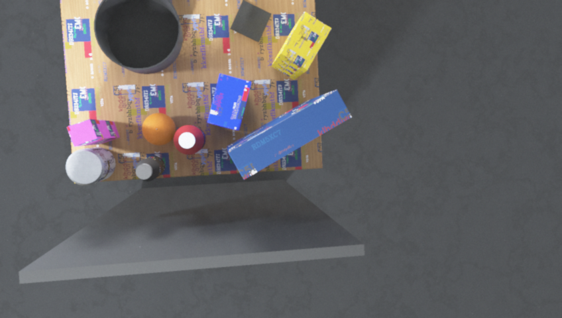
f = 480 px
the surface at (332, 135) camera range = 2.028 m
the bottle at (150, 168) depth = 0.943 m
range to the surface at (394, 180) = 2.071 m
